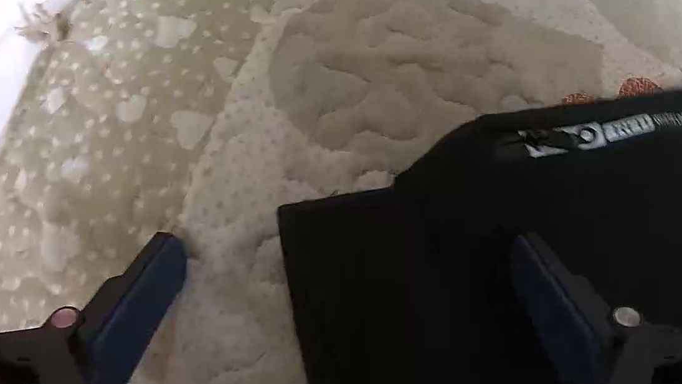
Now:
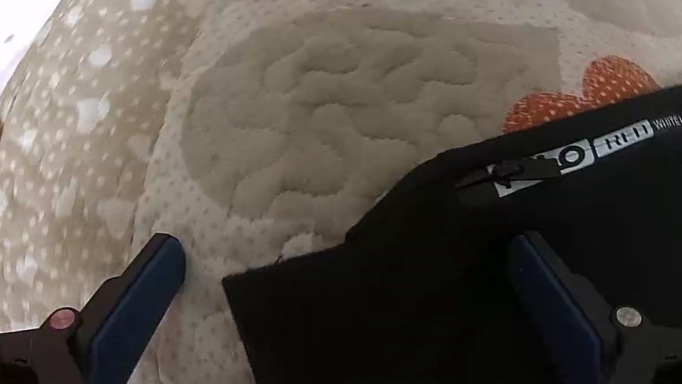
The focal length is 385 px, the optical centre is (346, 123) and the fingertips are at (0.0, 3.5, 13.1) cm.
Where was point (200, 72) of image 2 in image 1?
[293, 12]
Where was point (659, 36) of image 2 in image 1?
out of view
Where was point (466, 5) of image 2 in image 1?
[530, 7]
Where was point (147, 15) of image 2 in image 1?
out of view
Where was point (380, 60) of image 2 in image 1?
[455, 36]
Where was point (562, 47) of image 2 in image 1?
[605, 61]
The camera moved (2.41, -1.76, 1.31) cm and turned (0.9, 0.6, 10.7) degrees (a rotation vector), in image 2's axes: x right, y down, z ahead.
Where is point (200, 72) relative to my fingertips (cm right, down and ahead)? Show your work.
Same point in image 1: (293, 12)
Lens distortion: too large to triangulate
Estimated depth: about 13.6 cm
Right of the camera: about -5.5 cm
Down from the camera: about -1.9 cm
Offset = (right, down, depth) - fingertips = (-5.5, -1.9, 13.6) - (0.0, 3.5, 13.1) = (-5.5, -5.4, 0.5) cm
Would the fingertips close on that exact spot? no
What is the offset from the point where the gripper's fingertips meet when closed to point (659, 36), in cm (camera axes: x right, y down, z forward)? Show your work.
Same point in image 1: out of view, so can't triangulate
Estimated depth: about 14.7 cm
Right of the camera: about 16.3 cm
Down from the camera: about -4.5 cm
Offset = (right, down, depth) - fingertips = (16.3, -4.5, 14.7) - (0.0, 3.5, 13.1) = (16.3, -8.0, 1.6) cm
Would the fingertips close on that exact spot? no
